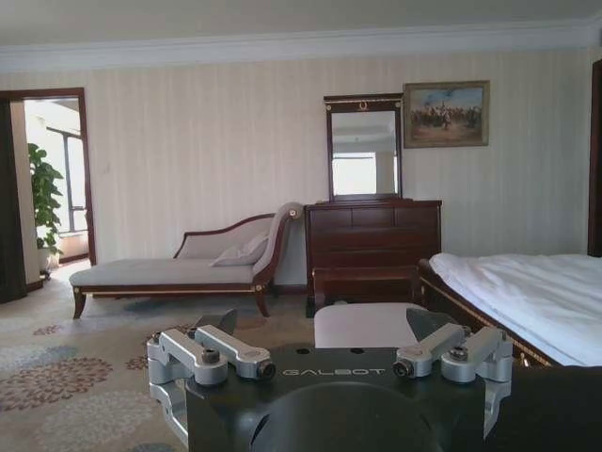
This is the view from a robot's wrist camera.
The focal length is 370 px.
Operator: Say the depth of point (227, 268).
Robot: Roughly 2.91 m
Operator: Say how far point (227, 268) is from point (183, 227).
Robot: Roughly 0.92 m
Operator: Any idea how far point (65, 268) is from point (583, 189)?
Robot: Roughly 5.79 m
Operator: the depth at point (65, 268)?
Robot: Roughly 4.59 m
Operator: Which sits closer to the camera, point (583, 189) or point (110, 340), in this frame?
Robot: Point (110, 340)
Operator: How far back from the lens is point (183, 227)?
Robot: Roughly 3.58 m
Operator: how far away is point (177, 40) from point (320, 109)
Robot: Roughly 1.47 m
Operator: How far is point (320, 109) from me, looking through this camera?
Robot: Roughly 3.51 m
